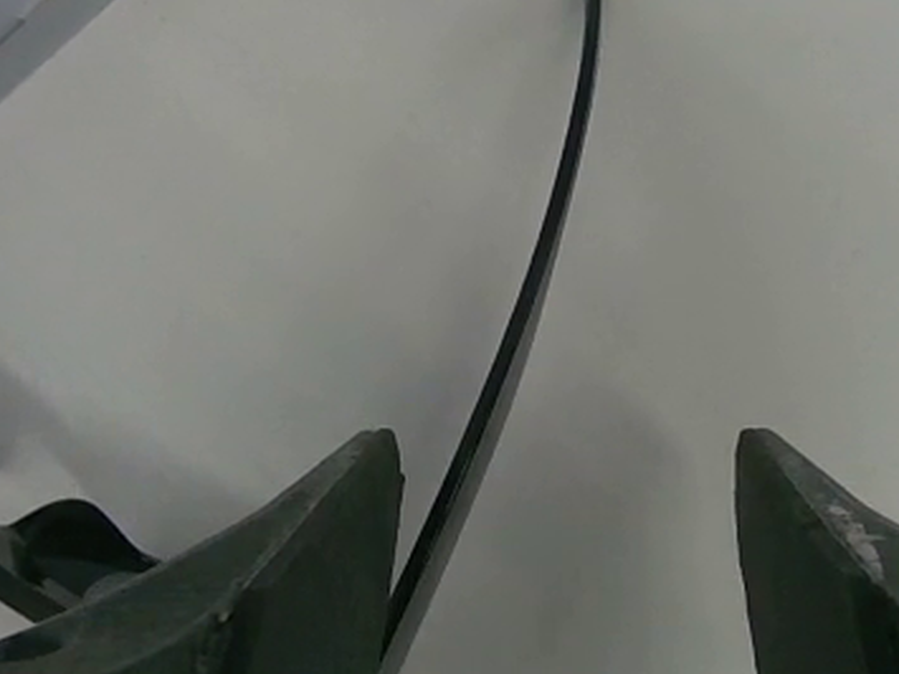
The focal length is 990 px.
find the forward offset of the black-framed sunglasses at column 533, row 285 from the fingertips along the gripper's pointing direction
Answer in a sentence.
The remaining forward travel before the fingers are even with the black-framed sunglasses at column 533, row 285 is 4.3 cm.
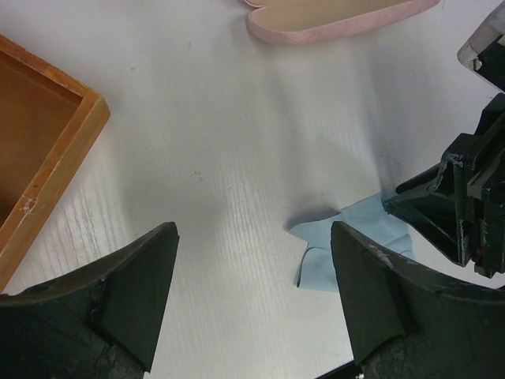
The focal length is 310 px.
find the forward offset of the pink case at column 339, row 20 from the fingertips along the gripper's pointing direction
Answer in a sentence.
The remaining forward travel before the fingers are even with the pink case at column 339, row 20 is 13.3 cm.
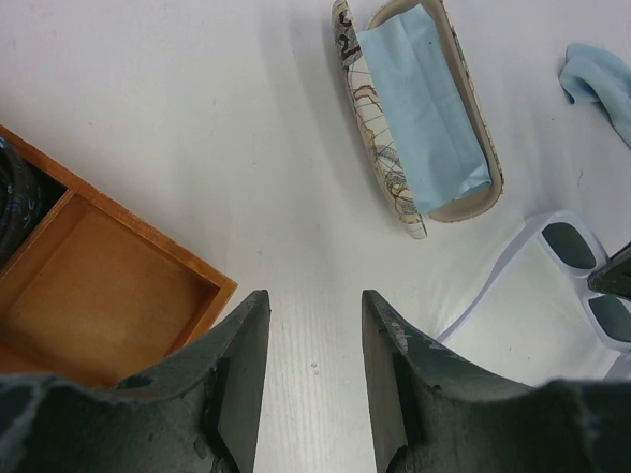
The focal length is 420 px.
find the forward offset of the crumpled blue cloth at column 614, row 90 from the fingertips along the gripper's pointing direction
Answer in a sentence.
The remaining forward travel before the fingers are even with the crumpled blue cloth at column 614, row 90 is 27.0 cm.
